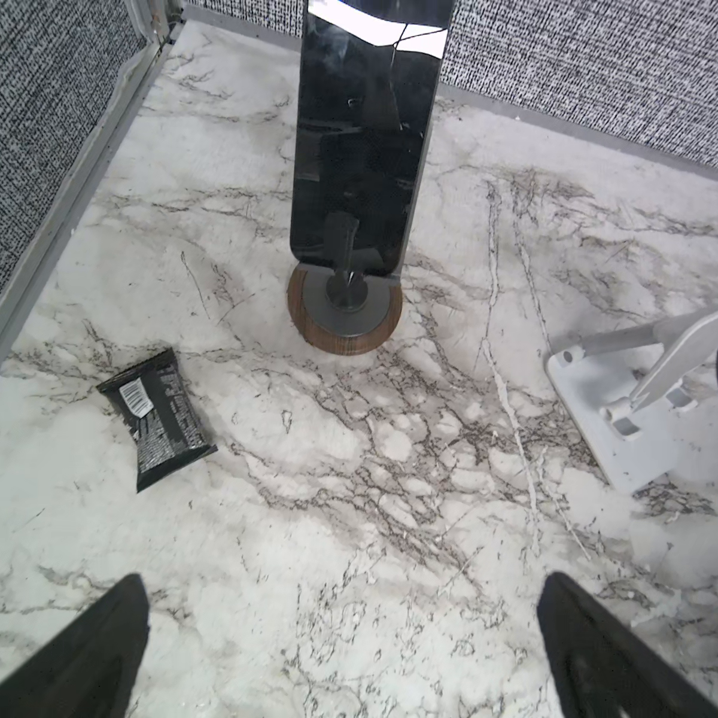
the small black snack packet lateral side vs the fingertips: left
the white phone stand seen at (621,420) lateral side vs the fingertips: right
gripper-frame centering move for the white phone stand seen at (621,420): 20.1 centimeters right; 7.0 centimeters down
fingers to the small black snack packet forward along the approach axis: 17.5 centimeters
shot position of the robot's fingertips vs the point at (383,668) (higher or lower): higher
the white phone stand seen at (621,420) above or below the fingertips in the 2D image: above
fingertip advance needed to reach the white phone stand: 17.5 centimeters
